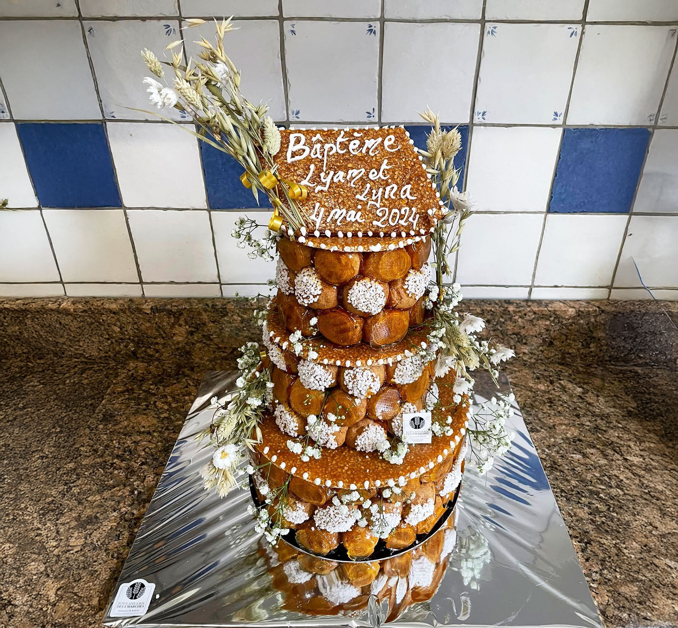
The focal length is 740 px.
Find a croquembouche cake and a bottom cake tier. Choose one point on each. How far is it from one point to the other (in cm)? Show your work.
Croquembouche cake: pixel (346, 325), depth ≈ 70.4 cm
Bottom cake tier: pixel (358, 492), depth ≈ 72.8 cm
Gap in the image plane ≈ 16.4 cm
Depth gap = 72.8 − 70.4 = 2.4 cm
Straight-line distance = √(gap in the image plane² + depth gap²) = √(16.4² + 2.4²) = 16.6 cm
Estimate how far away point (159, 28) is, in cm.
89.8
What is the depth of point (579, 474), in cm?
91.9
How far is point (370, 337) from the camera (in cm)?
71.2
